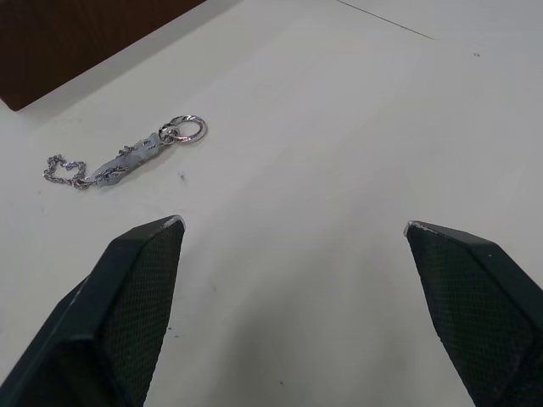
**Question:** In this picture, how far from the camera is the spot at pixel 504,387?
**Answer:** 6.3 centimetres.

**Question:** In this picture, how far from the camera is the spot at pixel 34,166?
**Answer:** 16.8 centimetres.

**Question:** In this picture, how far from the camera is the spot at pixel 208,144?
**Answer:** 17.3 centimetres.

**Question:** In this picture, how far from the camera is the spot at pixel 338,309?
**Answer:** 12.5 centimetres.

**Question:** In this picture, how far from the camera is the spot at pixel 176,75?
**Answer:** 20.3 centimetres.

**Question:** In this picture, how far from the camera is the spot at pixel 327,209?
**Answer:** 15.0 centimetres.

